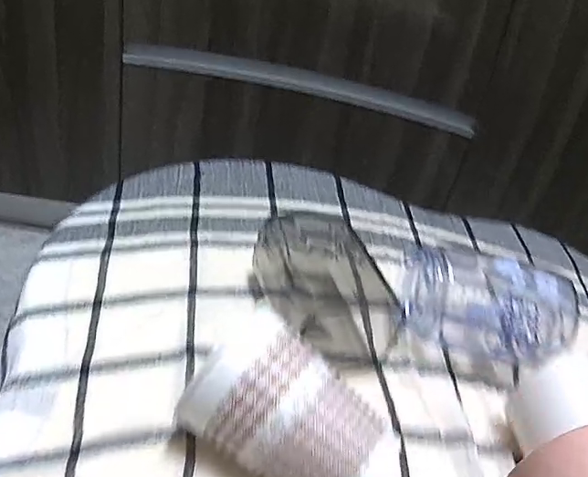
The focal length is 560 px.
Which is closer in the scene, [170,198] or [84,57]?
[170,198]

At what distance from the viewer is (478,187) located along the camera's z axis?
3.216 feet

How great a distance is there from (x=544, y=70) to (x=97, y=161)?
2.654 ft

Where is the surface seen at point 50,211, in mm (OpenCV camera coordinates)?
(-480, -64, 1048)

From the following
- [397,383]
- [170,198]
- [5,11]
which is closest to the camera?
[397,383]

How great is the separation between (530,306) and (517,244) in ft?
0.634

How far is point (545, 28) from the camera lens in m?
0.804

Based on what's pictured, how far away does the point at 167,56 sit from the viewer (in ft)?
2.842

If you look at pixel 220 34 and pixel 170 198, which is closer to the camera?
pixel 170 198

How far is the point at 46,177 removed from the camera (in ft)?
3.283

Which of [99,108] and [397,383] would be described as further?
[99,108]

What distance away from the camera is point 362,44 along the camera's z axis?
33.44 inches

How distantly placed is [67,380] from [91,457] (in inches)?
2.01

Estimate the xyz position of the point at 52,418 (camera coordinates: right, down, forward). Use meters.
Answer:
(-0.121, 0.092, 0.256)

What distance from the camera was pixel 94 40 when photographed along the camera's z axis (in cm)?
84.3

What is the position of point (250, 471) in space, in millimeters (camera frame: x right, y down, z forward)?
(-18, 115, 263)

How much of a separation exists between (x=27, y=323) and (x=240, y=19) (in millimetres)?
664

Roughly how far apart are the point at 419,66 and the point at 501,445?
26.72 inches

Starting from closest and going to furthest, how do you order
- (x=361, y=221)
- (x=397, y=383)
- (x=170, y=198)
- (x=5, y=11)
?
(x=397, y=383) < (x=170, y=198) < (x=361, y=221) < (x=5, y=11)

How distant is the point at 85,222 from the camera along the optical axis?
39.0cm

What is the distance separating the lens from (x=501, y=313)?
33.4cm

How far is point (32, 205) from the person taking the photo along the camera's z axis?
1.039 meters

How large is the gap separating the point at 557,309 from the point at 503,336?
0.045 metres
